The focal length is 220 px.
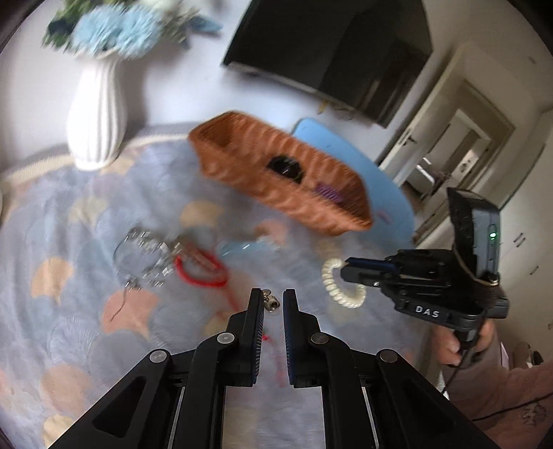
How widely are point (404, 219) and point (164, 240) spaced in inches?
20.80

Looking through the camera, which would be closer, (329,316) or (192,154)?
(329,316)

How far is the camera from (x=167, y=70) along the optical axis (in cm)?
28.1

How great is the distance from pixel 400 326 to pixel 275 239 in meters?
0.236

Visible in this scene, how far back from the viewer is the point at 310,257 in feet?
0.964

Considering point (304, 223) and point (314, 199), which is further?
point (304, 223)

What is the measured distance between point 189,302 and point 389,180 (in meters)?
0.516

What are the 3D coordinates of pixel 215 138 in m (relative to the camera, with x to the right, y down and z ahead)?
(-0.099, -0.140, 0.332)

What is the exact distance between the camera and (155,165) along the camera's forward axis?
284 millimetres

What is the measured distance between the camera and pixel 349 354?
0.203 ft

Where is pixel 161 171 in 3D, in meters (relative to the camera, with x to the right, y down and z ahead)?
(-0.164, -0.077, 0.282)

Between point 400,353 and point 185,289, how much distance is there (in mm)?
294

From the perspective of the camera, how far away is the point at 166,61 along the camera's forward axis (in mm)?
265

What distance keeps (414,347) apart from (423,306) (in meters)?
0.203

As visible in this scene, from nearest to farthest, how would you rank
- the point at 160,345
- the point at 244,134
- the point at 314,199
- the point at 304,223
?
1. the point at 160,345
2. the point at 314,199
3. the point at 304,223
4. the point at 244,134

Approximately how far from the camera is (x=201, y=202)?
10.91 inches

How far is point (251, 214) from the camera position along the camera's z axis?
0.992ft

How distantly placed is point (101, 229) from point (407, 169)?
3362 millimetres

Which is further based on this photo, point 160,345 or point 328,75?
point 328,75

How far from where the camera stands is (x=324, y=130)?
57.2 cm

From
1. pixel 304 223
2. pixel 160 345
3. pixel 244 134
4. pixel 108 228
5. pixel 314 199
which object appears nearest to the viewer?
pixel 160 345

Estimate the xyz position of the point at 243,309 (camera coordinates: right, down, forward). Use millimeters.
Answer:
(-33, 83, 204)

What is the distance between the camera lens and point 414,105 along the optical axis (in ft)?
4.187
